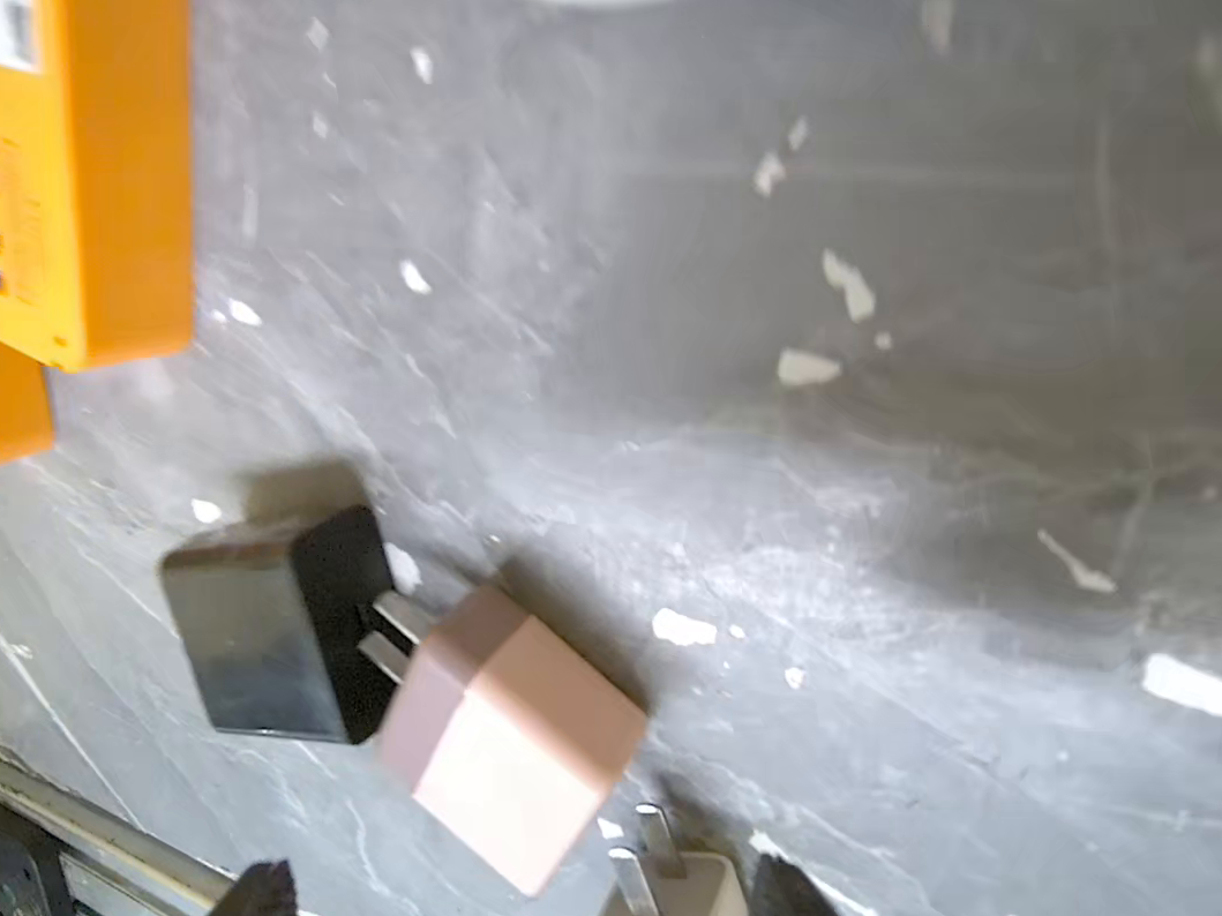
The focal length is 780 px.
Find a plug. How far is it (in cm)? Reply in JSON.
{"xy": [510, 735], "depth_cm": 14.6}
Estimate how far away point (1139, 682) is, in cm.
11.6
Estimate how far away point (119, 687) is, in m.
0.27
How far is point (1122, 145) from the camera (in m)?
0.10
